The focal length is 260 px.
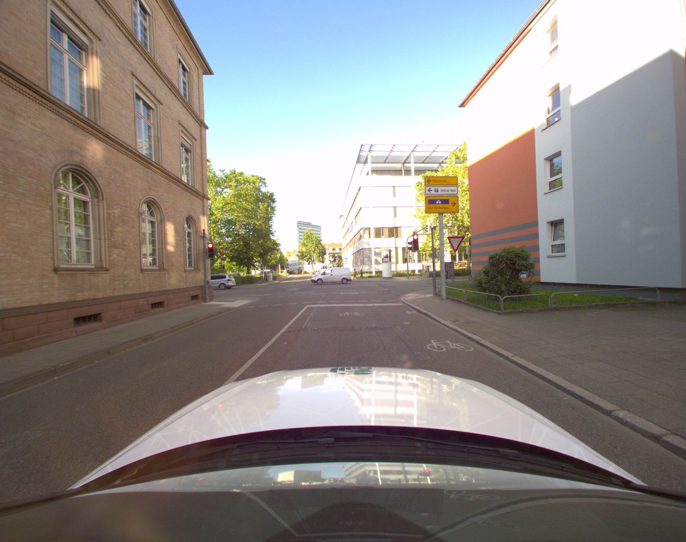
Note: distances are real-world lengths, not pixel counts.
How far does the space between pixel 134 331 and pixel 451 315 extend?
9344mm

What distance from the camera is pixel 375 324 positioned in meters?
7.35

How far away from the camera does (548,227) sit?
11.4 meters

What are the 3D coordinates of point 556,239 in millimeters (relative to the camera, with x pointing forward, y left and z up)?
(11361, -9241, 1292)

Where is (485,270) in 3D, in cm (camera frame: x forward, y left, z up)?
(947, -508, -3)

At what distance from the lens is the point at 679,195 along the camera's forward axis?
7224 mm

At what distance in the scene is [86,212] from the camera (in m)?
7.74

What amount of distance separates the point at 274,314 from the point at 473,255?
44.4ft

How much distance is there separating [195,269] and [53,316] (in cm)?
730

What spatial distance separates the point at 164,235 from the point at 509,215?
54.7ft

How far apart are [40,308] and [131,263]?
3.11 meters

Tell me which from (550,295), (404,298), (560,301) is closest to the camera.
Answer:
(560,301)

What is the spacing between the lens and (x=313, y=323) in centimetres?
756

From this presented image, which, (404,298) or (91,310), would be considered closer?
(91,310)

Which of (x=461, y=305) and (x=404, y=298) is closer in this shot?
(x=461, y=305)

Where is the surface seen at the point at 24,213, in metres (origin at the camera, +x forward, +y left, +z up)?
(5.71, 7.19, 1.23)

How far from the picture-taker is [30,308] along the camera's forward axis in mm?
5748

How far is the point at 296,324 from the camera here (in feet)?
24.4

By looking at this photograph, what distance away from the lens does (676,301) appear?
742cm

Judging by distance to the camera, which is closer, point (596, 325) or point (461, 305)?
point (596, 325)

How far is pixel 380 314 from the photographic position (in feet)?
29.7

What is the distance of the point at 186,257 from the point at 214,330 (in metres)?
7.33

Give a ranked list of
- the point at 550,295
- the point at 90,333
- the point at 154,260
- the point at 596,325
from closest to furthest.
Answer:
the point at 596,325 < the point at 90,333 < the point at 550,295 < the point at 154,260
